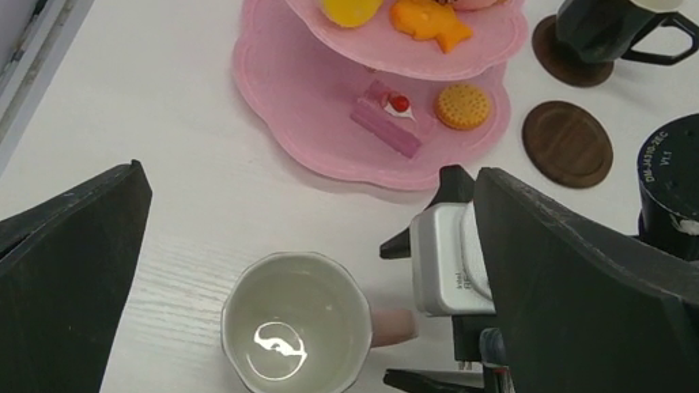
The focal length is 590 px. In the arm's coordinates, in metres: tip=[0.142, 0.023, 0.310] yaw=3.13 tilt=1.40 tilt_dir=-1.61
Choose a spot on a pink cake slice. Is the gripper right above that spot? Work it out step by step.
Pink cake slice: at (385, 113)
Going straight down, the gripper lands at: (251, 334)
Offset right in the image ≈ 0.097 m
Offset up in the image ≈ 0.177 m
Image right, in the arm's axes = (cos(yaw), sin(yaw)) = (cos(3.13), sin(3.13)) = (-1.000, 0.012)
Image up, in the arm's axes = (-sin(yaw), cos(yaw)) = (-0.012, -1.000)
Move = offset right * image right + offset up * image up = 0.097 * (-1.000, 0.012) + 0.177 * (-0.012, -1.000) = (-0.099, -0.176) m
New position = tip + move = (0.142, 0.023) + (-0.099, -0.176) = (0.043, -0.153) m
Length of the move = sqrt((-0.099)^2 + (-0.176)^2) = 0.202 m
Lined up (within 0.02 m)? 0.202 >= 0.02, so no
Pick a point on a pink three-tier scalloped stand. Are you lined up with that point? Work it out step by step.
Pink three-tier scalloped stand: at (301, 83)
Going straight down, the gripper lands at: (251, 334)
Offset right in the image ≈ 0.028 m
Offset up in the image ≈ 0.216 m
Image right, in the arm's axes = (cos(yaw), sin(yaw)) = (cos(3.13), sin(3.13)) = (-1.000, 0.012)
Image up, in the arm's axes = (-sin(yaw), cos(yaw)) = (-0.012, -1.000)
Move = offset right * image right + offset up * image up = 0.028 * (-1.000, 0.012) + 0.216 * (-0.012, -1.000) = (-0.031, -0.216) m
New position = tip + move = (0.142, 0.023) + (-0.031, -0.216) = (0.111, -0.193) m
Length of the move = sqrt((-0.031)^2 + (-0.216)^2) = 0.218 m
Lined up (within 0.02 m)? 0.218 >= 0.02, so no
